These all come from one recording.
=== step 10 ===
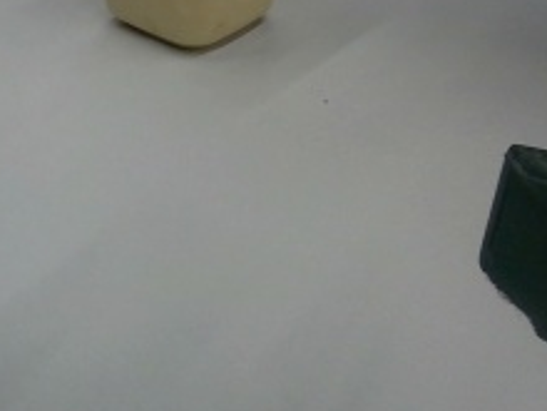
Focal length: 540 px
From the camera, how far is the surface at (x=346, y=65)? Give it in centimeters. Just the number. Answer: 30
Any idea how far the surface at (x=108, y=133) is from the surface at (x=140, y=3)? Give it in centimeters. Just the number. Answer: 9
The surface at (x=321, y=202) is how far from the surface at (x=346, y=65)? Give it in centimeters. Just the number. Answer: 11
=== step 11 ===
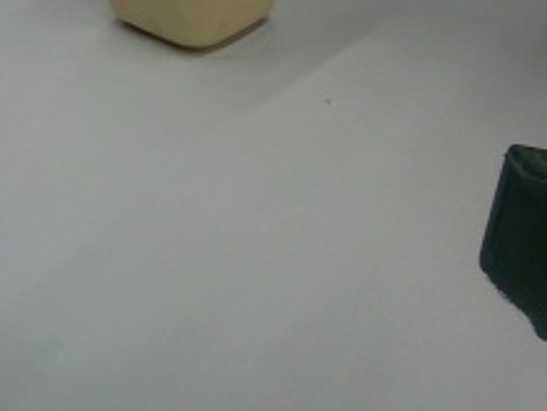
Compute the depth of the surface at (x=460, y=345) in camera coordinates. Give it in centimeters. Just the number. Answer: 18
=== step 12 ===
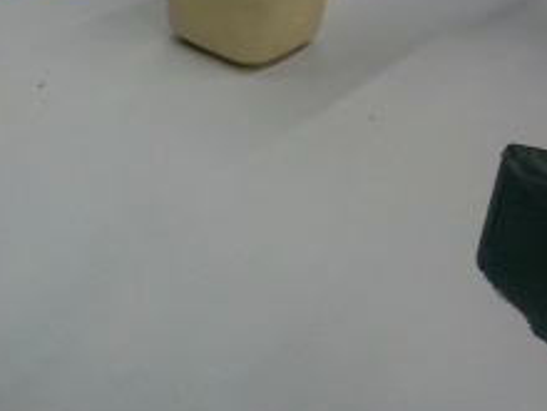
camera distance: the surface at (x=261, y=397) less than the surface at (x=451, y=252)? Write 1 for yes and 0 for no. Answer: 1
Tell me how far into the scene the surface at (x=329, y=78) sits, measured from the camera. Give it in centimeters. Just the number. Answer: 34
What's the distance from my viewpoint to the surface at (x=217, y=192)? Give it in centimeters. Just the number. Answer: 24
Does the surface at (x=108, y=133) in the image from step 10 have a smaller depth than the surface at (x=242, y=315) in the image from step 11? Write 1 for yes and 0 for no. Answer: 0
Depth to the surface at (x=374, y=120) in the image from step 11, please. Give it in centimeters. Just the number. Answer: 27
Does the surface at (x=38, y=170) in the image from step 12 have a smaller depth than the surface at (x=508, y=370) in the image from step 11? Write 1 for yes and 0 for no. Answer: 0
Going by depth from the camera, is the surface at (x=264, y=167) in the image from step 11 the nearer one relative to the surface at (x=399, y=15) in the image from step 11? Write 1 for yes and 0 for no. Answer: 1
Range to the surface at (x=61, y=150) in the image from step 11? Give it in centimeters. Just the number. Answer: 22
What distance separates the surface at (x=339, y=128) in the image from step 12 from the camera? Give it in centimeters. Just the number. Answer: 30
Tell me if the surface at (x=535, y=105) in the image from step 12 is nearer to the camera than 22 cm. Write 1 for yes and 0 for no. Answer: 0
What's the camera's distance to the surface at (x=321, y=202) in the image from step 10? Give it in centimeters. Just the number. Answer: 22
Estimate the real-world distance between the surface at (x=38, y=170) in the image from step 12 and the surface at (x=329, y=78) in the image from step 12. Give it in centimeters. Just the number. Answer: 19
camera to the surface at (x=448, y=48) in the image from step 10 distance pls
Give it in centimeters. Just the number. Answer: 33
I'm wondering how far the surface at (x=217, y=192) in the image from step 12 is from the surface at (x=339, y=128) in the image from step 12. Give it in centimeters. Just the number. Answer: 9
